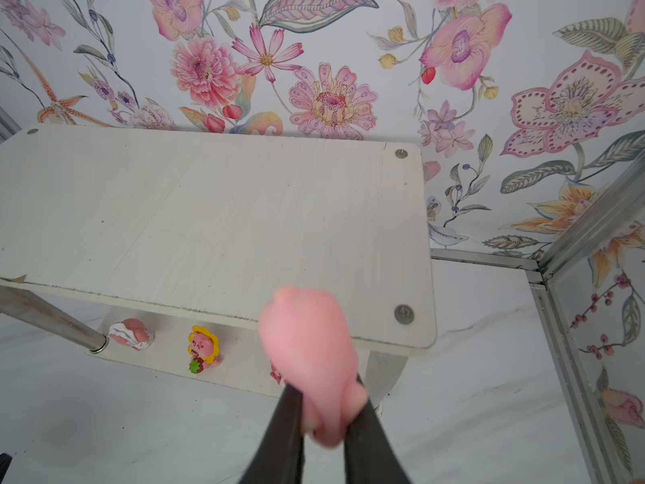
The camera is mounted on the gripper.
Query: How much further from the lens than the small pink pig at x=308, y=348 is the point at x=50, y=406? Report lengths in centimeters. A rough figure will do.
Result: 40
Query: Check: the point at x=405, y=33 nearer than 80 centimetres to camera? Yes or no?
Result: Yes.
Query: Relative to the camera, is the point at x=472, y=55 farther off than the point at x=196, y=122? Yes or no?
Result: No.
